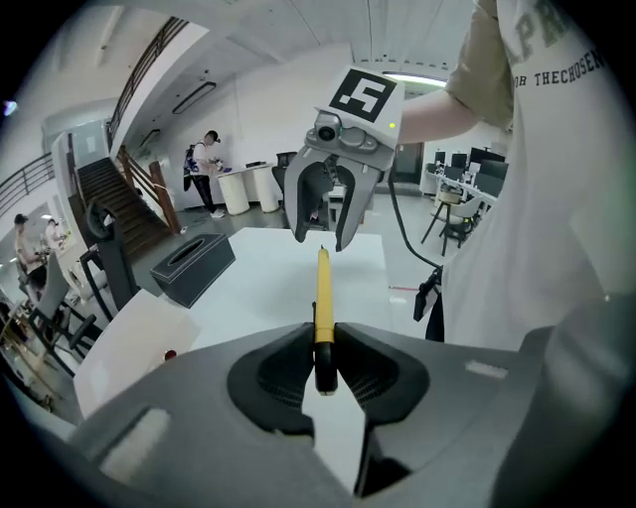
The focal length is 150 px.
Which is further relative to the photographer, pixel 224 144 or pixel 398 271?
pixel 224 144

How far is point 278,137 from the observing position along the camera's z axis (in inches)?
80.45

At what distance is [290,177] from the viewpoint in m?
0.159

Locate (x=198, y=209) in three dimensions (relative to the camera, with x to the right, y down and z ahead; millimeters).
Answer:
(-3237, -1061, 3258)

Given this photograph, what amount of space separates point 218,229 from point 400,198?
147.51 inches

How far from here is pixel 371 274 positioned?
352 mm

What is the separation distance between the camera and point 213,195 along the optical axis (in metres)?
3.027

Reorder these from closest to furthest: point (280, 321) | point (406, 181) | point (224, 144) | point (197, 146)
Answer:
point (280, 321)
point (197, 146)
point (224, 144)
point (406, 181)

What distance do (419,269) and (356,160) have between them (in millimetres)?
1611

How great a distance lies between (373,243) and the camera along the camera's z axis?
0.464 metres

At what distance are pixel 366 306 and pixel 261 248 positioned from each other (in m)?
0.376

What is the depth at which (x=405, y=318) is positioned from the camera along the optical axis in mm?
1000

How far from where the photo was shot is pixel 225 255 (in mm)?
390

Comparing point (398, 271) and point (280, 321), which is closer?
point (280, 321)

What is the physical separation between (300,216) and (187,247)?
0.387 m

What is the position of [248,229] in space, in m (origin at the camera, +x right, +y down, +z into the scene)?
(-0.320, -0.090, 0.631)

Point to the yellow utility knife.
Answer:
(325, 293)

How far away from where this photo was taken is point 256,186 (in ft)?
7.086
